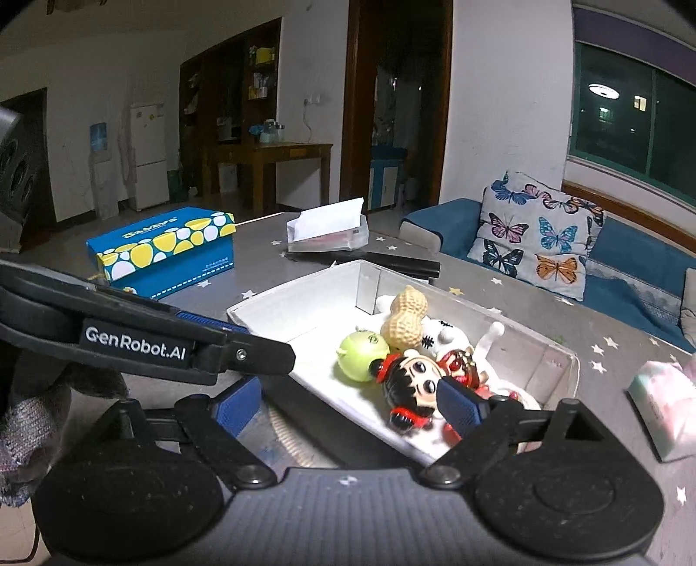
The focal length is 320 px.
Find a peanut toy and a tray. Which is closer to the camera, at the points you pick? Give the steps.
Peanut toy: at (402, 331), depth ~ 28.7 cm
Tray: at (312, 311), depth ~ 35.9 cm
Depths: 28.7 < 35.9
Closer to the camera: peanut toy
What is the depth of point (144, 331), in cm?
8.0
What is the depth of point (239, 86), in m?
3.060
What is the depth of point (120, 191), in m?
3.276
